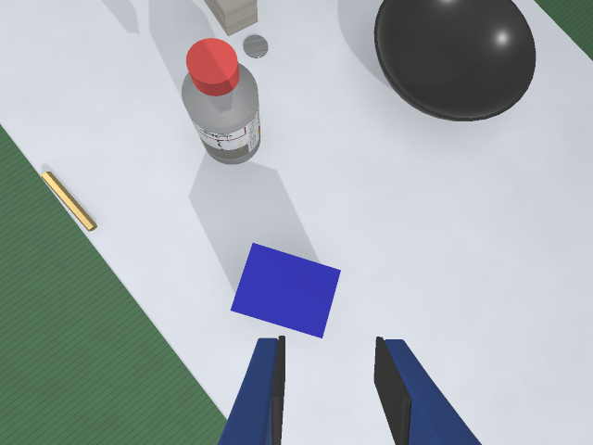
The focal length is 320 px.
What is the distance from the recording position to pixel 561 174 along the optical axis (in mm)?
318

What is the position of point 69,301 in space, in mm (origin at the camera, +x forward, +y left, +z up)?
(1089, 763, -267)

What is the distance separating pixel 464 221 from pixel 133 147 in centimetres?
30.8

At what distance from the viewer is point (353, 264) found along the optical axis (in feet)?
0.936

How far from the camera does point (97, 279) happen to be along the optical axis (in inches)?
43.62

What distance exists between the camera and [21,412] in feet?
3.355

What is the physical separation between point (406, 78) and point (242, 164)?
0.595 ft

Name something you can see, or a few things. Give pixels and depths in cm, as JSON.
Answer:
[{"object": "coin", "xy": [255, 46], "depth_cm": 31.1}, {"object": "block", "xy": [286, 290], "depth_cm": 21.2}, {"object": "bottle", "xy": [221, 101], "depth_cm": 20.5}, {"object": "bowl", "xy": [456, 56], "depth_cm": 32.6}]

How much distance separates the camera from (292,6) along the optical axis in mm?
324

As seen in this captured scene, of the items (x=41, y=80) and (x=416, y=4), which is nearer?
(x=41, y=80)

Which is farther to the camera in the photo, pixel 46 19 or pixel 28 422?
pixel 28 422

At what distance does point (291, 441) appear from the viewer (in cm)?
25.7

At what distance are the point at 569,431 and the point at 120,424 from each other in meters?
1.201

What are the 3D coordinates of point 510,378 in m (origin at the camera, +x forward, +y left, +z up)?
(0.280, -0.185, -0.135)

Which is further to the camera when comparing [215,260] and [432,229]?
[432,229]

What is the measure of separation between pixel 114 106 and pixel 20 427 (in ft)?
4.121

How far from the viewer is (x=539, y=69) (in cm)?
33.6

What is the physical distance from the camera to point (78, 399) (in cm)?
104.2
